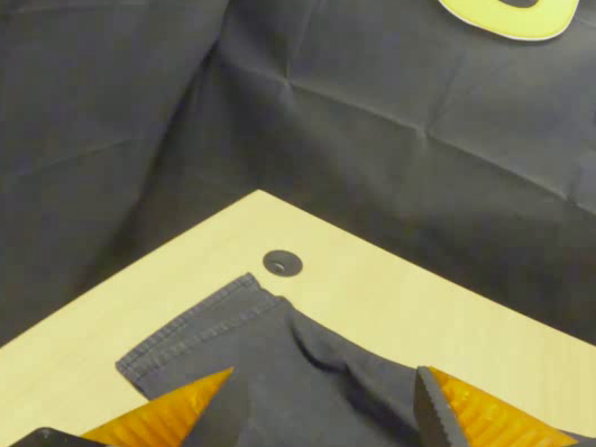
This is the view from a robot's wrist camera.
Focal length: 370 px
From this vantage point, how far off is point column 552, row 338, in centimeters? 43.9 cm.
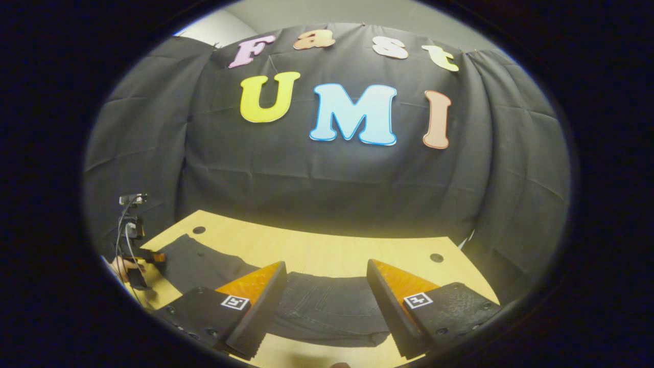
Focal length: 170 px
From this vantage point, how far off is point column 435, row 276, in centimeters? 33.8 cm.
